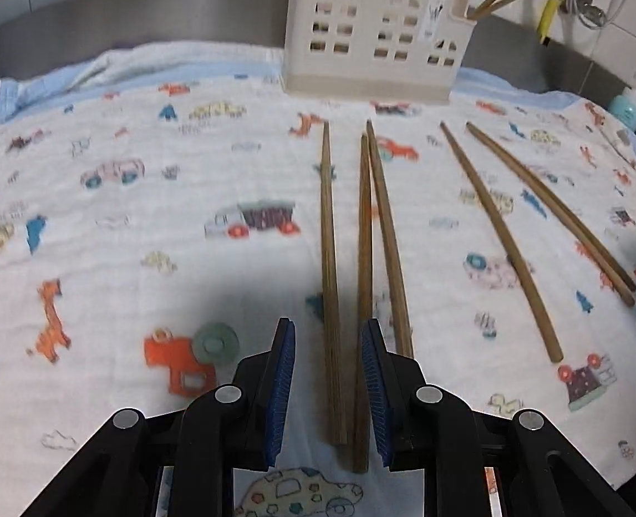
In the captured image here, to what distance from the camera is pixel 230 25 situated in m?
0.321

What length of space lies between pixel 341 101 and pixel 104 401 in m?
0.309

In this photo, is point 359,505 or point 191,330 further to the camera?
point 191,330

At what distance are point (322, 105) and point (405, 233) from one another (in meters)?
0.166

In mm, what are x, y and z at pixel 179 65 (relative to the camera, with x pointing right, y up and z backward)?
(-158, 215, -318)

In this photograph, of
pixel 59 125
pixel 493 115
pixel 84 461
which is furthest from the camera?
pixel 493 115

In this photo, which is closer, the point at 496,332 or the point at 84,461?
the point at 84,461

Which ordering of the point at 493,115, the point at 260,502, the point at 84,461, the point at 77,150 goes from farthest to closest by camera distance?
the point at 493,115
the point at 77,150
the point at 260,502
the point at 84,461

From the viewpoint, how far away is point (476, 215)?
0.739ft

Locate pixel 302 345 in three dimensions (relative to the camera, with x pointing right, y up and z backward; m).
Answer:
(-0.007, -0.040, -0.152)

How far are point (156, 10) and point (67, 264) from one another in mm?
311

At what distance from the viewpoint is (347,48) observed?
0.900 ft

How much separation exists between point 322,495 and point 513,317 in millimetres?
141

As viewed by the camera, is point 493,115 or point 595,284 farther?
point 493,115

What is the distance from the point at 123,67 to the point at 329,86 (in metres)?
0.235

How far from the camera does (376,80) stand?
0.304 m

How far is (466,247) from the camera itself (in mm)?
204

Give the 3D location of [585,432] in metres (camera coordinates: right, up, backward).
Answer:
(0.146, -0.099, -0.127)

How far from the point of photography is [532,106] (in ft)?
1.372

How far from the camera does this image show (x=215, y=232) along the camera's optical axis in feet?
0.613

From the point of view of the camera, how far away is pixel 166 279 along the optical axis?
16.3 centimetres

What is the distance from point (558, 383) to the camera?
0.147 m

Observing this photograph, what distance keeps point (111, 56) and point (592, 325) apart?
51.6cm
